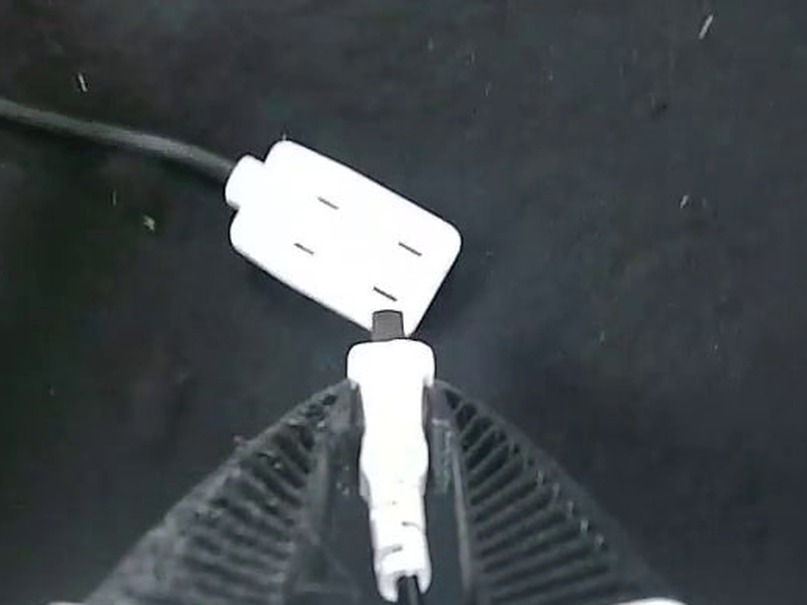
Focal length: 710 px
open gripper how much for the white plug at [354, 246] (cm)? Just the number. 3.0
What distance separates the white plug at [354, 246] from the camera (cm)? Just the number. 16.4
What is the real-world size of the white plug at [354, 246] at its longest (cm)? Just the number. 5.6
